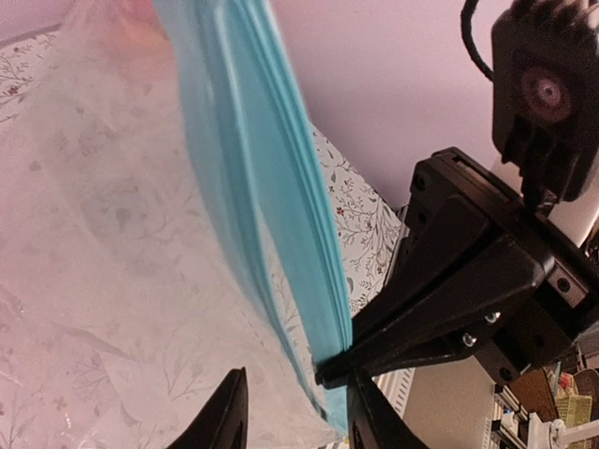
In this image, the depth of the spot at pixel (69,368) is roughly 21.8 centimeters.
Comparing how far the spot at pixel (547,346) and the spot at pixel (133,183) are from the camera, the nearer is the spot at pixel (547,346).
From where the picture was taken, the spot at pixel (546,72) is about 5.3 centimeters away.
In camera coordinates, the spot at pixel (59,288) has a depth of 24.5 centimeters.
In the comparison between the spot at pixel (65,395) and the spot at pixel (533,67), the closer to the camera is the spot at pixel (533,67).
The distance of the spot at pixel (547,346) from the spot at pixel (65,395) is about 34.3 centimeters.
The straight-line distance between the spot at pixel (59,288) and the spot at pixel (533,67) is 35.7 centimeters.
